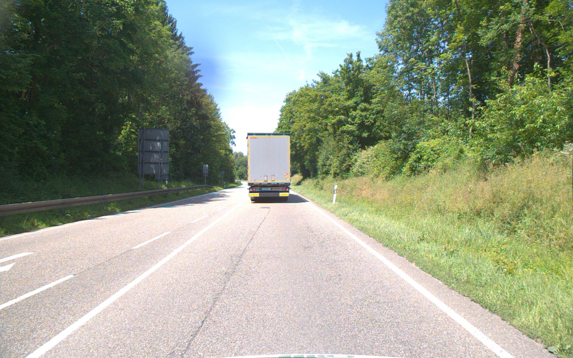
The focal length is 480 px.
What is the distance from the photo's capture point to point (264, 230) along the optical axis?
13951 millimetres

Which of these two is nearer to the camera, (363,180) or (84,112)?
(84,112)

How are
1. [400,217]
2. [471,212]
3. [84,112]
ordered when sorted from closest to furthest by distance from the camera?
[471,212] → [400,217] → [84,112]

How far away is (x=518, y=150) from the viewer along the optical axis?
16322 millimetres

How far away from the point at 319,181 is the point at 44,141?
138ft

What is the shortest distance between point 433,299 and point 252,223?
34.4 ft

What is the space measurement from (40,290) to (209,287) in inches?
90.3

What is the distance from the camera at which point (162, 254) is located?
962 cm

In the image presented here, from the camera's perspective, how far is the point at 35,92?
2651 cm

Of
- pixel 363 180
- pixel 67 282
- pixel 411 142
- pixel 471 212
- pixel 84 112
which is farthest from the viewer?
pixel 363 180

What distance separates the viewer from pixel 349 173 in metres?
47.5

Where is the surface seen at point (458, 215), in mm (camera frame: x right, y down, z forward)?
(4848, 1091, 13933)

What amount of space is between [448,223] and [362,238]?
3027 millimetres

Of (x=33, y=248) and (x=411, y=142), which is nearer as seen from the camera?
(x=33, y=248)

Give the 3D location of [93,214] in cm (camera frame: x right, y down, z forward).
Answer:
(-830, 151, 2024)

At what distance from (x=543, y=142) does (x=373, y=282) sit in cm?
840

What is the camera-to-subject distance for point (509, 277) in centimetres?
662

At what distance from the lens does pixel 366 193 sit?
101 feet

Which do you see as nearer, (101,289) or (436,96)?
(101,289)

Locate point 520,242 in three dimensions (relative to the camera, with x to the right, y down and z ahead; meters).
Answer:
(4.72, 1.31, 9.94)

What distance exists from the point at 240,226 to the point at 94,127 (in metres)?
20.1

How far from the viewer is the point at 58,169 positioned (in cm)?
2653

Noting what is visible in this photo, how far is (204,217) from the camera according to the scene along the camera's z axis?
61.6 feet
